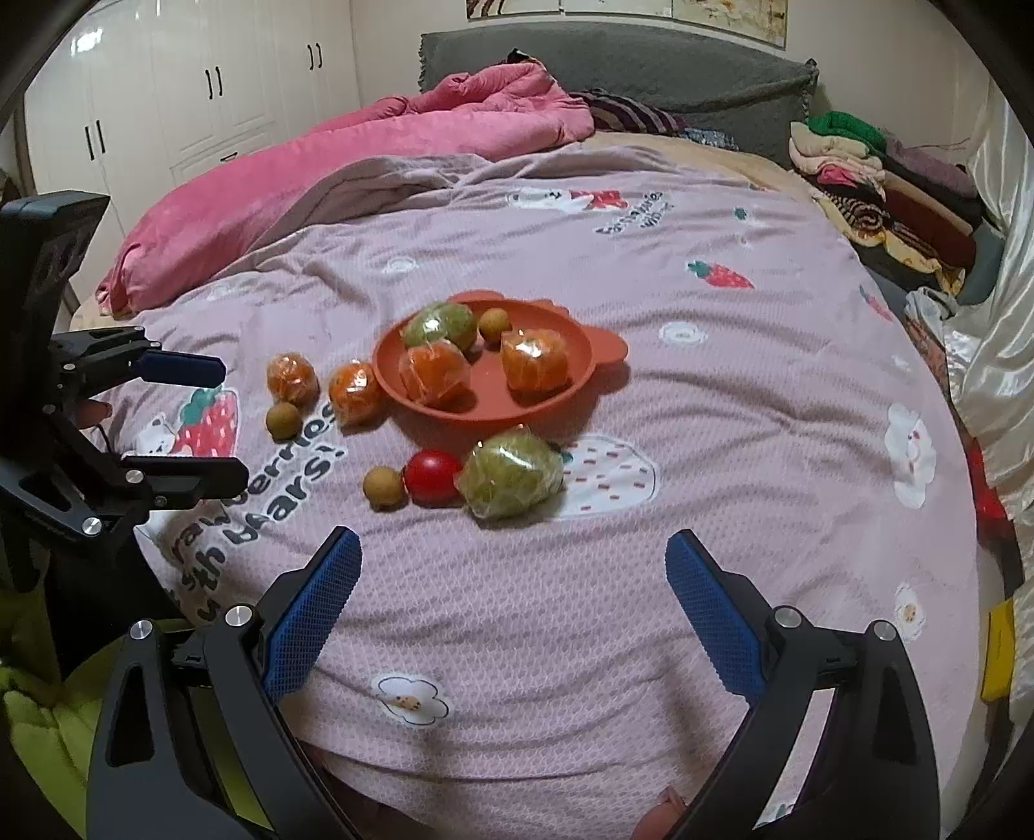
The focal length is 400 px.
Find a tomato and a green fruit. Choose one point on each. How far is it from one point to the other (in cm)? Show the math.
Tomato: at (428, 477), depth ~ 20.5 cm
Green fruit: at (450, 322), depth ~ 26.2 cm
Difference in the image plane ~ 9.8 cm
Depth difference = 26.2 - 20.5 = 5.7 cm
Distance = sqrt(difference in the image plane**2 + depth difference**2) = sqrt(9.8**2 + 5.7**2) = 11.3 cm
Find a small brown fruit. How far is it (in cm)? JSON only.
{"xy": [493, 322], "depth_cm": 28.2}
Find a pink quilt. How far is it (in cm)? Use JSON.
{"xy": [501, 112], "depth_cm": 71.6}
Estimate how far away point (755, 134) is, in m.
1.194
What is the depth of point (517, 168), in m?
0.566
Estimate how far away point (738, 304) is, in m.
0.305
